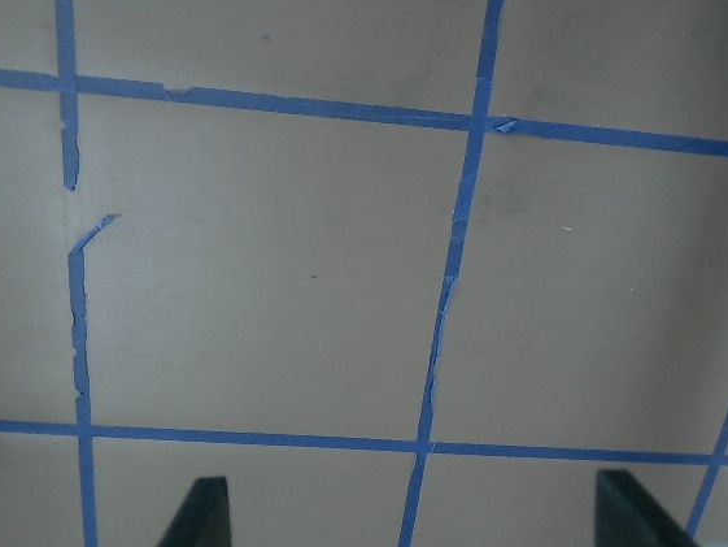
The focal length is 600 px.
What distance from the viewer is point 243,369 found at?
42.2 centimetres

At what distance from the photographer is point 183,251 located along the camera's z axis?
389 millimetres

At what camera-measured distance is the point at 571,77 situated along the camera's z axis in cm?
36.7

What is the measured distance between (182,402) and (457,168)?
0.820ft

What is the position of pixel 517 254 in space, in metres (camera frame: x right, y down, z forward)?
(0.103, -0.013, 0.406)

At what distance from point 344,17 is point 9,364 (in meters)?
0.317

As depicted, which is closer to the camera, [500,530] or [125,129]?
[125,129]

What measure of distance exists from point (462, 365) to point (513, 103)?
0.602 feet

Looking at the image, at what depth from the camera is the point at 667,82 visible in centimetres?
37.2

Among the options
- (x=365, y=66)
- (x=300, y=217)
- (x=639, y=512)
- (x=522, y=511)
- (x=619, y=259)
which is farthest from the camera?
(x=522, y=511)

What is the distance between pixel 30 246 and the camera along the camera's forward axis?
14.98 inches

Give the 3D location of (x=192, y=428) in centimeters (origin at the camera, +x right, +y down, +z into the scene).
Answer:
(-12.4, 11.2, 43.6)

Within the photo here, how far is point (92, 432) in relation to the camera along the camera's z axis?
1.414 ft

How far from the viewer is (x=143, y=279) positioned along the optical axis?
39.4 centimetres

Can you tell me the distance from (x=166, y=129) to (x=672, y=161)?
321 millimetres

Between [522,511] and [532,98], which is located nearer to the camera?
[532,98]

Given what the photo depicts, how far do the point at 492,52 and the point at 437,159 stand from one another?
0.230ft

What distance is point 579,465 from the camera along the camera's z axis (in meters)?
0.473

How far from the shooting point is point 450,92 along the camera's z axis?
14.39 inches

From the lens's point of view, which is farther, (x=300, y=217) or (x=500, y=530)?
(x=500, y=530)

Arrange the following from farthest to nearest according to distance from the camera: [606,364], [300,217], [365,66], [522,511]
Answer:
[522,511], [606,364], [300,217], [365,66]

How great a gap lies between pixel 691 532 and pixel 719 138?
32.9 cm

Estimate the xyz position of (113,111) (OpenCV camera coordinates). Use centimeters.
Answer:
(-14.8, -9.6, 35.5)
